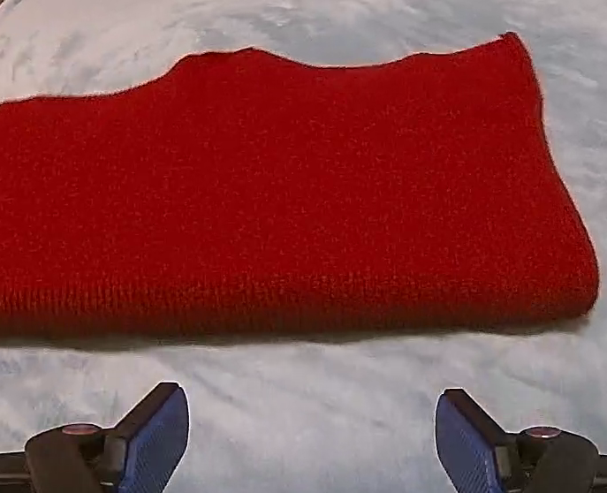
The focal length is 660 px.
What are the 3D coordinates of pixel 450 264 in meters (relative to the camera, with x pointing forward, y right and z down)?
(0.374, 0.084, 0.010)

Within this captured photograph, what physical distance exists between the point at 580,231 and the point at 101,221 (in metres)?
0.312

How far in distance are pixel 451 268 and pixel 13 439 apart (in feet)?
0.904

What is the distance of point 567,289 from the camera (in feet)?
1.158

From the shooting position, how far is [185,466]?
1.113 ft

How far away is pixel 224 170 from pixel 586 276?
0.259 meters

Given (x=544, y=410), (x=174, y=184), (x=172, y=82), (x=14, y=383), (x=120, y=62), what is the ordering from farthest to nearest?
(x=120, y=62) → (x=172, y=82) → (x=174, y=184) → (x=14, y=383) → (x=544, y=410)

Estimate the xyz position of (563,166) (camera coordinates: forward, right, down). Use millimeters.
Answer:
(470, 195, -60)

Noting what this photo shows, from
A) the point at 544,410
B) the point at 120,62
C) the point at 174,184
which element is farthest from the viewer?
the point at 120,62

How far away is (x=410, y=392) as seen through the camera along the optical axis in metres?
0.354

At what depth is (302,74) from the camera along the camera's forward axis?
0.558 m

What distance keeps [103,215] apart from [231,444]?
0.190m

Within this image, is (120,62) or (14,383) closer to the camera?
(14,383)

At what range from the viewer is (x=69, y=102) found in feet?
1.873

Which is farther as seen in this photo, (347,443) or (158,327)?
(158,327)

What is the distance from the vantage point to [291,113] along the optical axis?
0.518m

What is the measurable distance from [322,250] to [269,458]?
0.129 m

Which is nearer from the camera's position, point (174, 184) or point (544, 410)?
point (544, 410)

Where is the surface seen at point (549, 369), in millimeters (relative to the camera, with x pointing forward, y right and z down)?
(347, 136, 69)

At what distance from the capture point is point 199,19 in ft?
2.494

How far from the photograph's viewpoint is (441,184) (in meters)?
0.426

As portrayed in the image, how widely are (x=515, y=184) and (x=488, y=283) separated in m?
0.084

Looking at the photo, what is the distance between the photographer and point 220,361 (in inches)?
15.29
